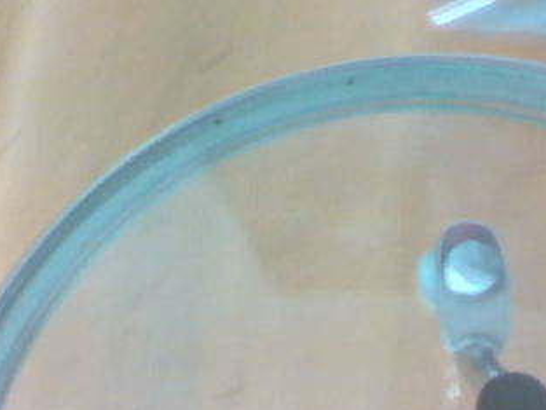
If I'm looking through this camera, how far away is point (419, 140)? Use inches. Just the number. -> 15.8
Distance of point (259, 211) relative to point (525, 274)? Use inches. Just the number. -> 4.0
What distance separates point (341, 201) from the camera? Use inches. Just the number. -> 15.6
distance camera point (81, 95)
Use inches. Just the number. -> 15.9
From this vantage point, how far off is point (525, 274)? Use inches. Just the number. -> 15.5
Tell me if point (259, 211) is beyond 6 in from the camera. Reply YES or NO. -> YES
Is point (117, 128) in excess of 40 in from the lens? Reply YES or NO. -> NO
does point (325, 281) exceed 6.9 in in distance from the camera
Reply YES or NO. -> YES
